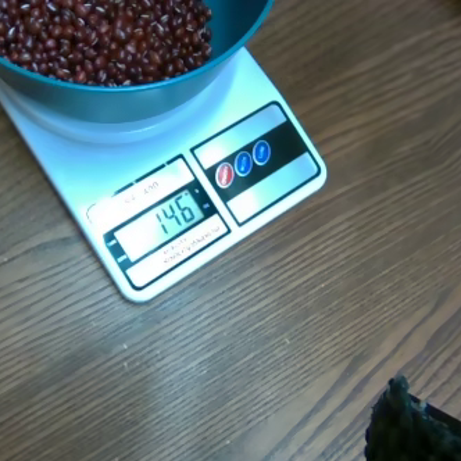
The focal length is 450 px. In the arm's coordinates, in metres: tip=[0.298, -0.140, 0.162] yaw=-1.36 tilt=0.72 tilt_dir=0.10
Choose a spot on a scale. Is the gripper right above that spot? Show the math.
Scale: at (267, 195)
Spot straight below the gripper: (135, 383)
Offset right in the image ≈ 0.077 m
Offset up in the image ≈ 0.112 m
Image right, in the arm's axes = (cos(yaw), sin(yaw)) = (cos(-1.36), sin(-1.36)) = (0.209, -0.978)
Image up, in the arm's axes = (-sin(yaw), cos(yaw)) = (0.978, 0.209)
Move = offset right · image right + offset up · image up = 0.077 · (0.209, -0.978) + 0.112 · (0.978, 0.209) = (0.126, -0.052) m
Goal = tip + move = (0.298, -0.140) + (0.126, -0.052) = (0.424, -0.192) m
Distance to move = √(0.126² + (-0.052)²) = 0.136 m
Lined up (within 0.02 m)? 0.136 ≥ 0.02, so no
